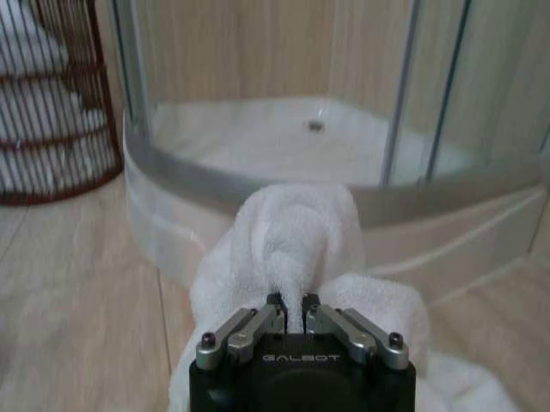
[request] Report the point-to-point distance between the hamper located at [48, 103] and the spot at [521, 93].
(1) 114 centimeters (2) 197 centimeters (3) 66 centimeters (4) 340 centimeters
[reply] 1
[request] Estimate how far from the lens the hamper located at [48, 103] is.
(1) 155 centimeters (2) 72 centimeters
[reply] 2
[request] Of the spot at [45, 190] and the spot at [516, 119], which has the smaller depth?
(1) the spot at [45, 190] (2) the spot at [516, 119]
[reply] 2
